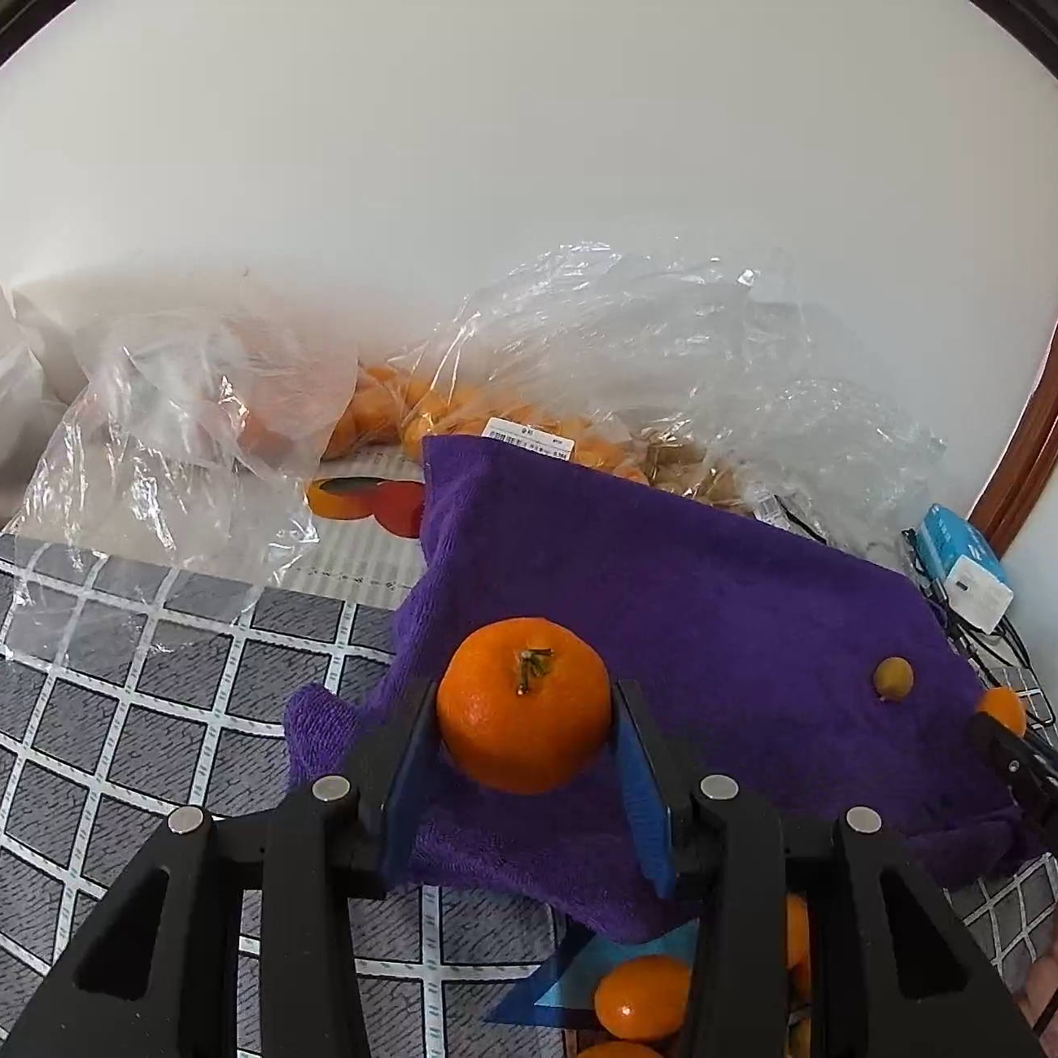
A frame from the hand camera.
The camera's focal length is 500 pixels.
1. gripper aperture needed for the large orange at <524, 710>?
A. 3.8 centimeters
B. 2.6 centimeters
A
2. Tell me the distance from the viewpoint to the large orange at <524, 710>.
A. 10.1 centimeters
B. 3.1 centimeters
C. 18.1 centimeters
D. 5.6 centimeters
A
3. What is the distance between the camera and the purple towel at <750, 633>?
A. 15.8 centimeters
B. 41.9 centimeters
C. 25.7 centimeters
C
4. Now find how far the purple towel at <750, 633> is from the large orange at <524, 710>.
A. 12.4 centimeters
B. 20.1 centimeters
B
